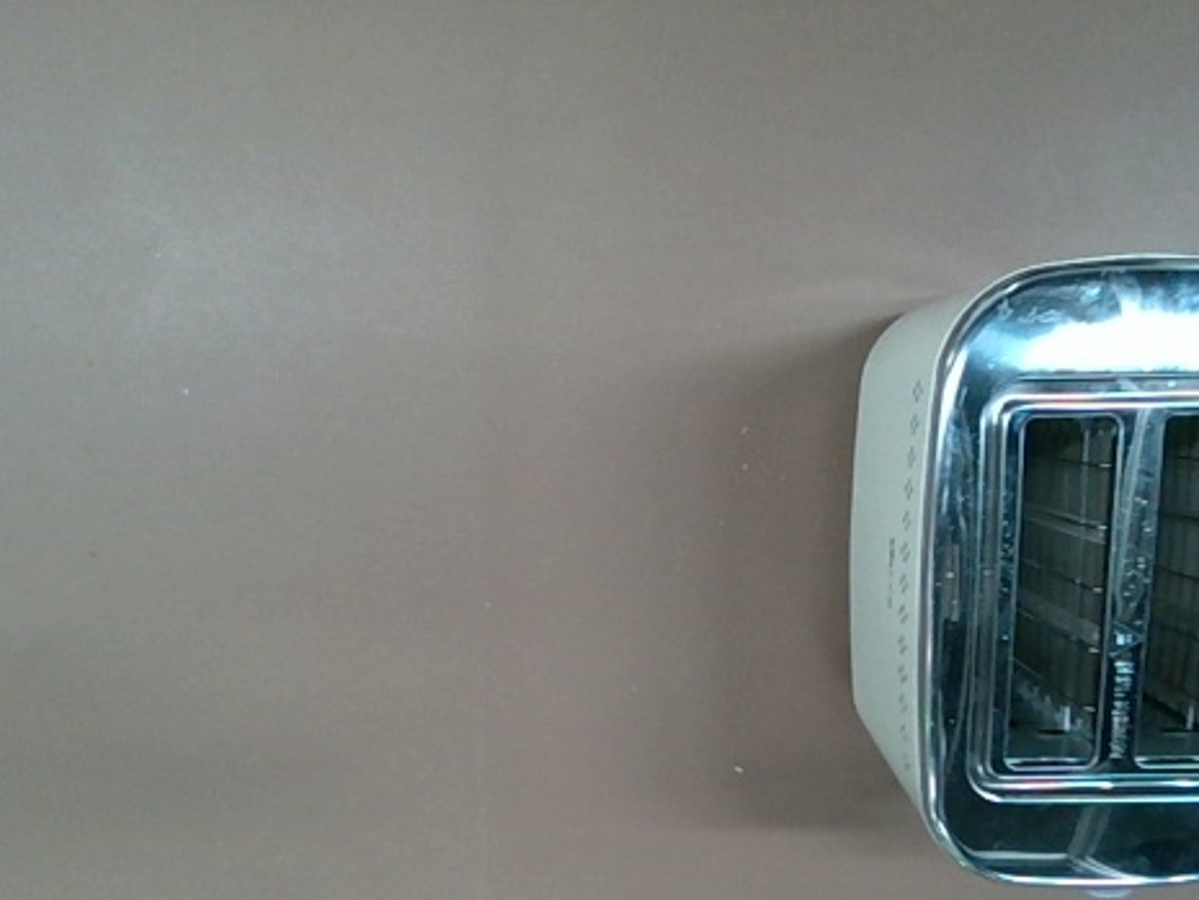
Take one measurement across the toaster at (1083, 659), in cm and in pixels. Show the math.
True span ≈ 24.9 cm
Edges: (1071, 882), (1106, 259)
Span in pixels = √((1106 − 1071)² + (882 − 259)²) = 624 px
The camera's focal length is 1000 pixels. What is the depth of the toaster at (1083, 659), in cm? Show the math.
Distance = focal length × true span ÷ span in pixels = 1000 × 24.9 ÷ 624 = 39.9 cm
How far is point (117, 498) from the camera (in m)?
0.57
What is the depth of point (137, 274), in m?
0.55
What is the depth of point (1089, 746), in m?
0.41
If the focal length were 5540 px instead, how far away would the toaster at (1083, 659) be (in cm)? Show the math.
Distance = focal length × true span ÷ span in pixels = 5540 × 24.9 ÷ 624 = 221.1 cm
